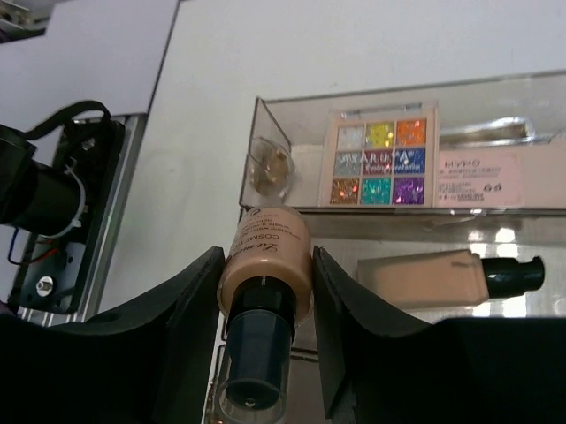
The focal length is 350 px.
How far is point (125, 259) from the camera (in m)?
0.318
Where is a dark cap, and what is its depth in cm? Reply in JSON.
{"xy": [506, 277], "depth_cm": 19.0}
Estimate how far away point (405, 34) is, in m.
0.288
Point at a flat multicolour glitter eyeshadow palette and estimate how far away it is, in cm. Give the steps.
Location: (379, 155)
Opposite edges: (324, 155), (434, 155)
Size in pixels = 434 - 324 = 110 px
Real size ≈ 6.9 cm
Depth = focal length × real size / size in pixels = 350 × 6.9 / 110 = 22.0 cm
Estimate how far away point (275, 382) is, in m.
0.088
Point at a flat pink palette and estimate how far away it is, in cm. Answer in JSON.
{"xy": [482, 177], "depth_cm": 19.7}
